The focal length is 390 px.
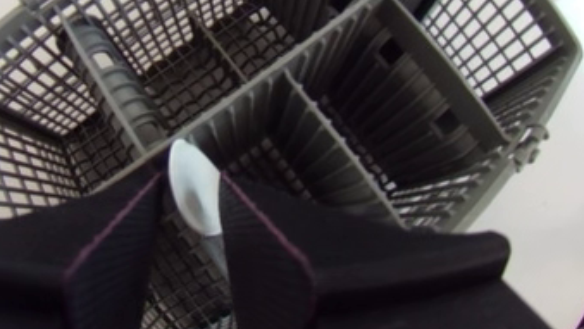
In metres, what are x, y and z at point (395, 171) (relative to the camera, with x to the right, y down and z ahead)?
(0.056, 0.005, 0.209)

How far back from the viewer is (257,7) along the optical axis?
212 mm

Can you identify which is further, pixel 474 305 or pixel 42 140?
pixel 42 140

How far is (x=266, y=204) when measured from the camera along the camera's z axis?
0.078 m

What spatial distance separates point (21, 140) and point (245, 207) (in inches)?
5.35

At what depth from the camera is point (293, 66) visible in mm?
122

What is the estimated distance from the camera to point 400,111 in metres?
0.168

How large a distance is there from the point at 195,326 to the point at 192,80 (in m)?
0.141

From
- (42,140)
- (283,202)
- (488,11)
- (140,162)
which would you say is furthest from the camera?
(488,11)

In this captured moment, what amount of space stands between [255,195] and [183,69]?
0.151 m

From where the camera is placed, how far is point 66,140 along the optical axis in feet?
0.652

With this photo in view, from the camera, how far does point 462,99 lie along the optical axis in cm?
13.5

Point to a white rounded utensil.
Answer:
[193, 214]

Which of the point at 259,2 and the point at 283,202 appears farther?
the point at 259,2

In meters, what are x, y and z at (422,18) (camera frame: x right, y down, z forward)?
(0.075, -0.074, 0.195)

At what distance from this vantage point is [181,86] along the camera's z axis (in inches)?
8.32

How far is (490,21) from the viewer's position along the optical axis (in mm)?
165
